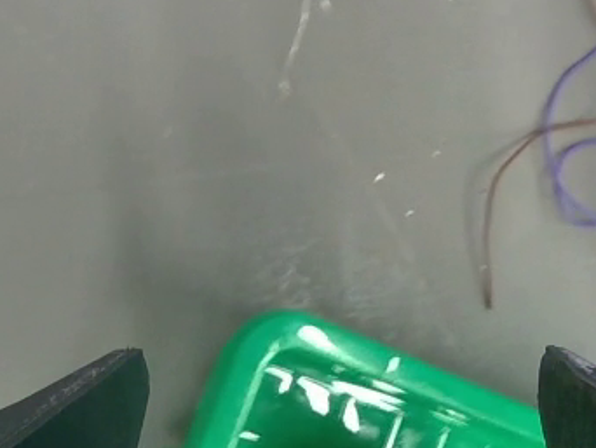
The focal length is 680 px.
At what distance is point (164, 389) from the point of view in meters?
0.253

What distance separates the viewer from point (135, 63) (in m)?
0.252

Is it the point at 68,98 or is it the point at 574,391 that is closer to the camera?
the point at 574,391

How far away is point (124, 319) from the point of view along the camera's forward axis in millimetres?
248

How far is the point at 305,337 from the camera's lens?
0.208 meters

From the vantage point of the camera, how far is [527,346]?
31.6 centimetres

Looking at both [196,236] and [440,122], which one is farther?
[440,122]

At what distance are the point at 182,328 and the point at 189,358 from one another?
12 mm

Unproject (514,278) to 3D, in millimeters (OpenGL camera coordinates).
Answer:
(102, -25, -313)

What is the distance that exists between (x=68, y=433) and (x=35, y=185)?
14.8 centimetres

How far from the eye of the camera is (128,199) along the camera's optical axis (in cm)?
25.0

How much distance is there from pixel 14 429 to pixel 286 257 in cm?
17.9

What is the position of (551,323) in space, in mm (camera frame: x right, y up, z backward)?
(123, -48, -321)

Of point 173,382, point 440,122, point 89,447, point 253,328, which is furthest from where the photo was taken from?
point 440,122

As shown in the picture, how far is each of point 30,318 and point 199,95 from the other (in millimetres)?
100

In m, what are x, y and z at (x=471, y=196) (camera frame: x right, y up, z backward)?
(0.078, 0.012, -0.305)

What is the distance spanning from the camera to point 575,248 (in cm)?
32.7

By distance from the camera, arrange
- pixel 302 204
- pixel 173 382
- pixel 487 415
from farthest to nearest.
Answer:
pixel 302 204
pixel 173 382
pixel 487 415

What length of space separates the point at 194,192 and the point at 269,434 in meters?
0.099

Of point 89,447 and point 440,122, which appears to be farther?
point 440,122

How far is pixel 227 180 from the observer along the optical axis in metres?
0.264

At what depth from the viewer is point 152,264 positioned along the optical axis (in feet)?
0.829

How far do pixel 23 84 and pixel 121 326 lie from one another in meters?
0.089
